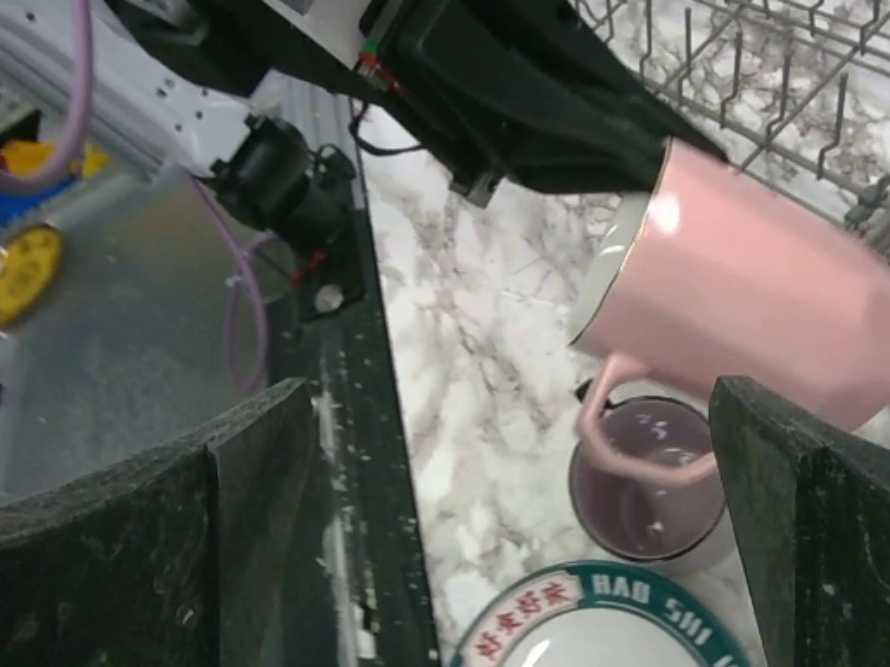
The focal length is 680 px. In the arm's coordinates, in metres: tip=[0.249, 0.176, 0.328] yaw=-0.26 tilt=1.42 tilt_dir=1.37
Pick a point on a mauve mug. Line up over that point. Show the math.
Mauve mug: at (647, 529)
Where the gripper would land: (733, 581)
Error right in the picture ≈ -0.047 m
Error up in the picture ≈ 0.033 m
Picture right, in the arm's axes = (cos(yaw), sin(yaw)) = (cos(-0.26), sin(-0.26)) = (0.966, -0.257)
Picture up, in the arm's axes = (-sin(yaw), cos(yaw)) = (0.257, 0.966)
Move = error right · picture right + error up · picture up = -0.047 · (0.966, -0.257) + 0.033 · (0.257, 0.966) = (-0.037, 0.044) m
New position = tip + move = (0.249, 0.176) + (-0.037, 0.044) = (0.212, 0.220) m
Distance to move = √((-0.037)² + 0.044²) = 0.057 m
Lined up to begin with (within 0.02 m)? 0.057 ≥ 0.02, so no
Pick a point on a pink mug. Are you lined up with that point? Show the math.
Pink mug: at (716, 279)
Where the gripper would land: (733, 581)
Error right in the picture ≈ 0.041 m (measured parallel to the ground, though from here the point appears left of the landing spot)
Error up in the picture ≈ 0.055 m
Picture right, in the arm's axes = (cos(yaw), sin(yaw)) = (cos(-0.26), sin(-0.26)) = (0.966, -0.257)
Picture up, in the arm's axes = (-sin(yaw), cos(yaw)) = (0.257, 0.966)
Move = error right · picture right + error up · picture up = 0.041 · (0.966, -0.257) + 0.055 · (0.257, 0.966) = (0.054, 0.043) m
New position = tip + move = (0.249, 0.176) + (0.054, 0.043) = (0.303, 0.219) m
Distance to move = √(0.054² + 0.043²) = 0.069 m
Lined up (within 0.02 m)? 0.069 ≥ 0.02, so no
